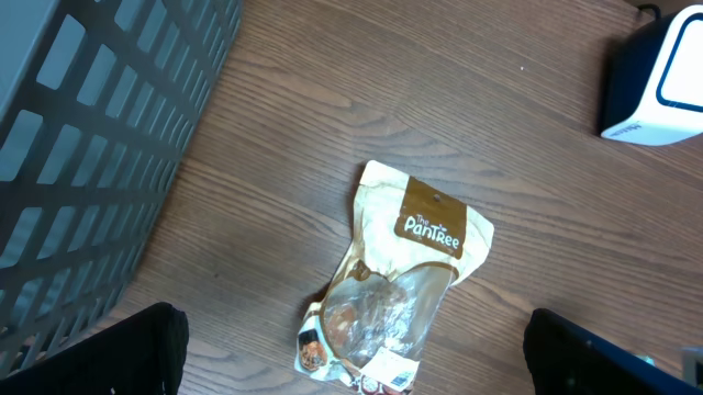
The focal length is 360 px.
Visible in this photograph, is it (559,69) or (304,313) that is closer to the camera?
(304,313)

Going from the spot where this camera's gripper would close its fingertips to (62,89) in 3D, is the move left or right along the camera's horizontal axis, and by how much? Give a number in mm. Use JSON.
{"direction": "left", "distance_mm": 111}

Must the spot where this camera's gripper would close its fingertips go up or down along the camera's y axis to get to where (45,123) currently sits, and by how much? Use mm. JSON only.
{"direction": "up", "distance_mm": 63}

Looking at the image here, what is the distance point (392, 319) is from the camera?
0.330m

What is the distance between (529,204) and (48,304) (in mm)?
424

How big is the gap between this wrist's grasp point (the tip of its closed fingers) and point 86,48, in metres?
0.148

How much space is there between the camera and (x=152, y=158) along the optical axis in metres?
0.262

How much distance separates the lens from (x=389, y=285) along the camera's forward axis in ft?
1.129

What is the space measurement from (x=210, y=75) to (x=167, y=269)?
19.1 cm

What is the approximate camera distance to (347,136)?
0.375 m

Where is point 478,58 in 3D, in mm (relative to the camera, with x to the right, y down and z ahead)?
(140, -158, 399)

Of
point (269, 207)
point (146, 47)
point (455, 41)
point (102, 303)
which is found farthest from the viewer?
point (455, 41)

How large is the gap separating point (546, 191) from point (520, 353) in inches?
7.26

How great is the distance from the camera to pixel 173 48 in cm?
21.9

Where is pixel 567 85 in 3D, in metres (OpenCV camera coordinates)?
(0.249, -0.133, 0.412)

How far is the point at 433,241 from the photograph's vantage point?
33.2cm

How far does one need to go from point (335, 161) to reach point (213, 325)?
0.204 metres

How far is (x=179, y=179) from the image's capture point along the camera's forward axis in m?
0.351

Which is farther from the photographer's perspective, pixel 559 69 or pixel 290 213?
pixel 559 69

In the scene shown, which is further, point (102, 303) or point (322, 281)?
point (322, 281)

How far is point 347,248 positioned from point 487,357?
19.6 centimetres

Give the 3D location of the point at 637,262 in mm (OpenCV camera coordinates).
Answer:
(336, 75, 416)

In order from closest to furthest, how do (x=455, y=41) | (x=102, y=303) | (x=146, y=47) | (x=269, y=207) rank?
1. (x=146, y=47)
2. (x=102, y=303)
3. (x=269, y=207)
4. (x=455, y=41)

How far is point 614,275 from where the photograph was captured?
0.412 metres

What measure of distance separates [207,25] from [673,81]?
1.420 ft

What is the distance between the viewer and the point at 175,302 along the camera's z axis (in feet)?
1.140

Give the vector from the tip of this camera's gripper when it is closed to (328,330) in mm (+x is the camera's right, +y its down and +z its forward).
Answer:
(-22, 90, 238)
